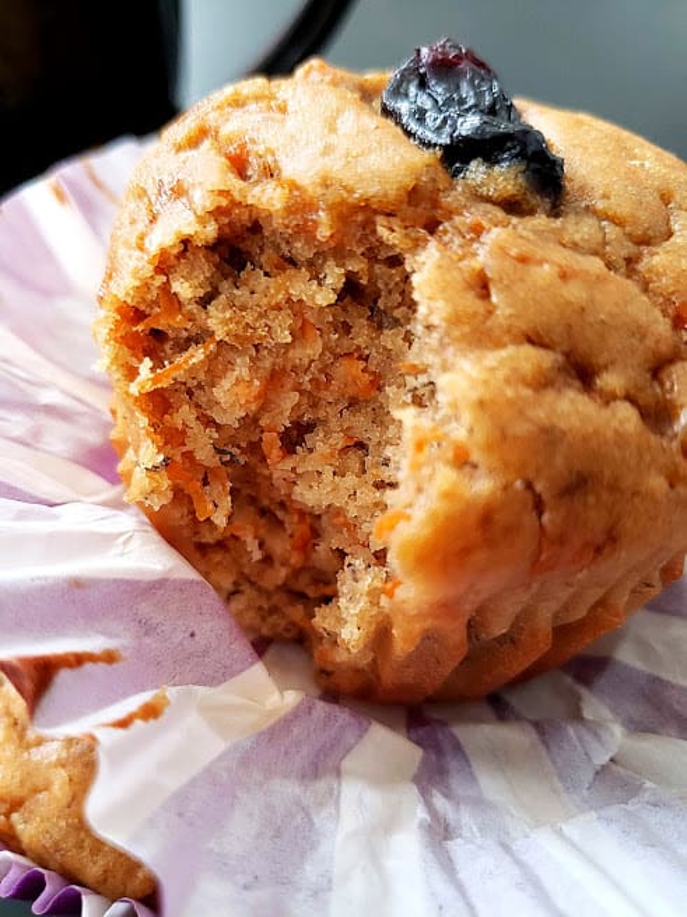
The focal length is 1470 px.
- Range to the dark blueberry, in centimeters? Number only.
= 12
